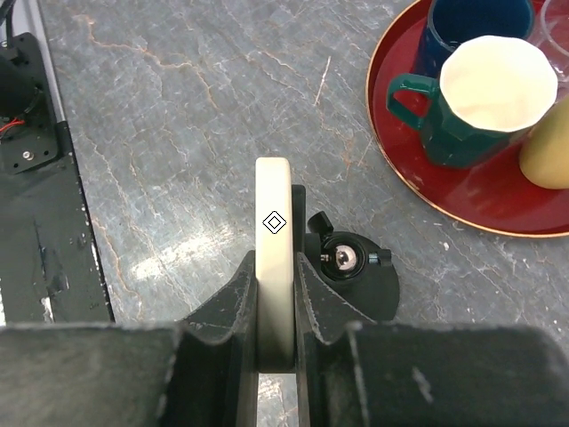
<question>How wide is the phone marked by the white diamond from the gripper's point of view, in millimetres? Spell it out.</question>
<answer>twelve millimetres</answer>
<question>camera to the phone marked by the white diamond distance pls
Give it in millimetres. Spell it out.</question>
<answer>one hundred twelve millimetres</answer>
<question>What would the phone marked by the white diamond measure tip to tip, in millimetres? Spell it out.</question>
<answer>sixty-five millimetres</answer>
